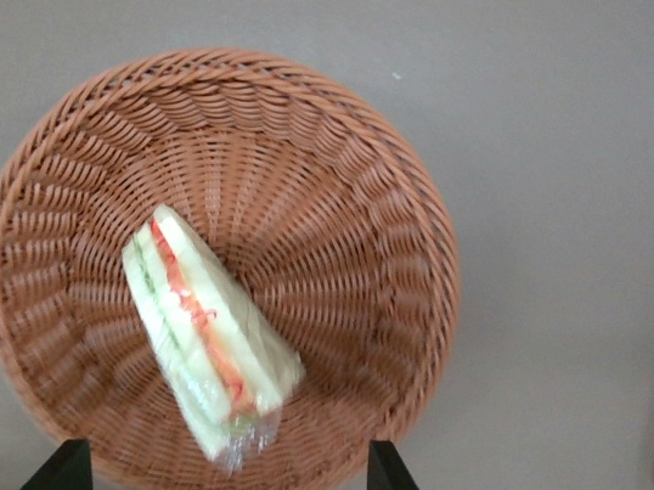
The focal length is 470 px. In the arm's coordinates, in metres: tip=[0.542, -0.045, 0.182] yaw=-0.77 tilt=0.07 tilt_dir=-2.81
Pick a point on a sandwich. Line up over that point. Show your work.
Sandwich: at (204, 327)
Going straight down, the gripper lands at: (247, 368)
Offset right in the image ≈ -0.024 m
Offset up in the image ≈ 0.016 m
Image right, in the arm's axes = (cos(yaw), sin(yaw)) = (cos(-0.77), sin(-0.77)) = (0.718, -0.696)
Image up, in the arm's axes = (-sin(yaw), cos(yaw)) = (0.696, 0.718)
Move = offset right × image right + offset up × image up = -0.024 × (0.718, -0.696) + 0.016 × (0.696, 0.718) = (-0.006, 0.028) m
New position = tip + move = (0.542, -0.045) + (-0.006, 0.028) = (0.536, -0.017) m
Distance to move = √((-0.006)² + 0.028²) = 0.029 m
Lined up already (within 0.02 m)? 0.029 ≥ 0.02, so no
